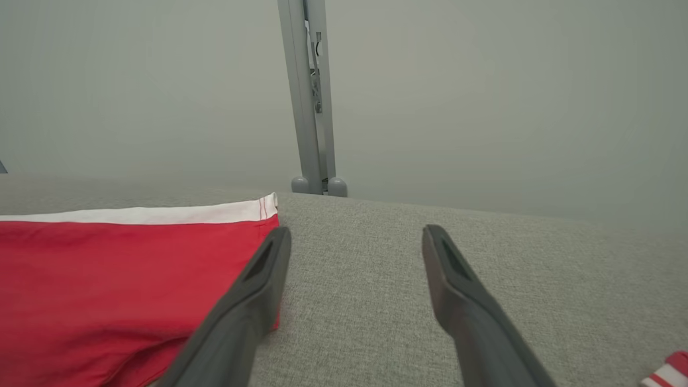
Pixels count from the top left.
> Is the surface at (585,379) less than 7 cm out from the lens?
No
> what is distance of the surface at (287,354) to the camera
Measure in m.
Roughly 0.185 m
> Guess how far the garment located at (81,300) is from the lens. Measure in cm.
Roughly 19.5 cm
